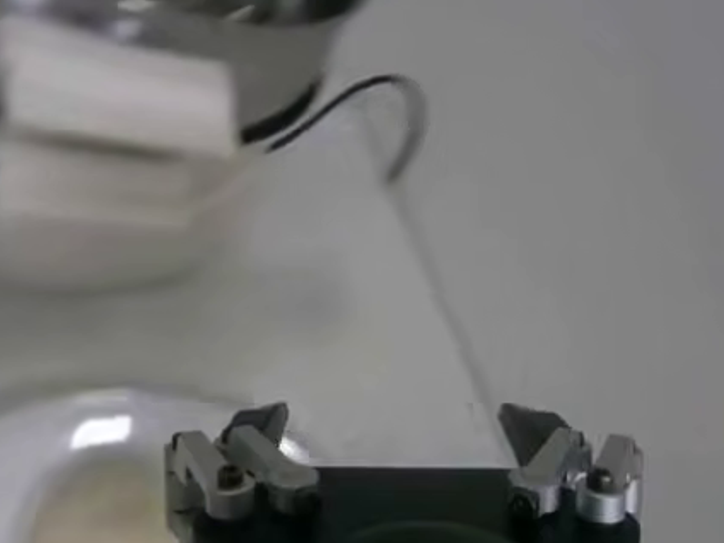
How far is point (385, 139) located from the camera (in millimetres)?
506

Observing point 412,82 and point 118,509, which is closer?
point 118,509

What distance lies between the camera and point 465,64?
543mm

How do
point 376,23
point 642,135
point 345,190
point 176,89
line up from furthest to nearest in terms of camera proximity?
point 376,23, point 345,190, point 642,135, point 176,89

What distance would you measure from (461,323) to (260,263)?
0.171 metres

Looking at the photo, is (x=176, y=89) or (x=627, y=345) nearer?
(x=176, y=89)

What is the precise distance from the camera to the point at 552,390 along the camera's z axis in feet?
1.486

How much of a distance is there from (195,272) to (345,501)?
0.256 metres

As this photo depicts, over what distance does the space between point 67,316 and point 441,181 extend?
0.327 meters

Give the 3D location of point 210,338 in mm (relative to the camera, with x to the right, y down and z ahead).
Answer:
(-96, 43, 357)

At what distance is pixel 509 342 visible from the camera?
46.8 centimetres

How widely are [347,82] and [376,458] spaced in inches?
12.90

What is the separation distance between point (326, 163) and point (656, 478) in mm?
335

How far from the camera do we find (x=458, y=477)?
0.158 metres

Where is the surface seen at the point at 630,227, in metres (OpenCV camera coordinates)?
(0.194, -0.031, 0.399)

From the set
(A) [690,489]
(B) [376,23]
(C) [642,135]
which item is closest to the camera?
(A) [690,489]

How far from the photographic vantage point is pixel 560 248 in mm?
458

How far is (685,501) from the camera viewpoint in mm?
347

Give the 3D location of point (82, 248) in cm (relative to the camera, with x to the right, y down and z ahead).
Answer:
(-17.3, -1.4, 34.8)

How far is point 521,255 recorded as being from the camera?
1.624 feet

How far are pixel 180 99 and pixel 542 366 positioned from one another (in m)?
0.352

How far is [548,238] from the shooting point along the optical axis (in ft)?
1.540
